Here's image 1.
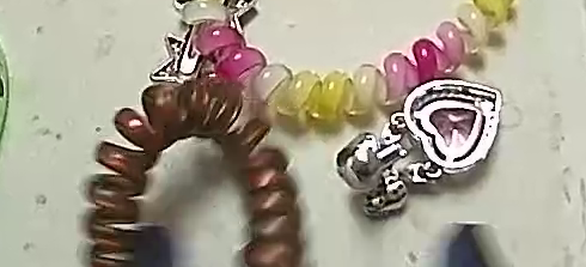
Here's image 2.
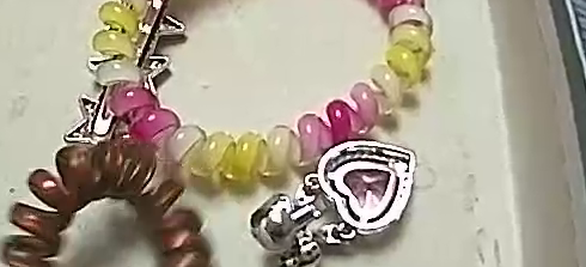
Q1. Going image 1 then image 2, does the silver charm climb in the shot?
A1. no

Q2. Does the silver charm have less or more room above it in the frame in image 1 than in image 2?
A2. less

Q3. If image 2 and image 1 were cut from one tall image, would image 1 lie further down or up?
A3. down

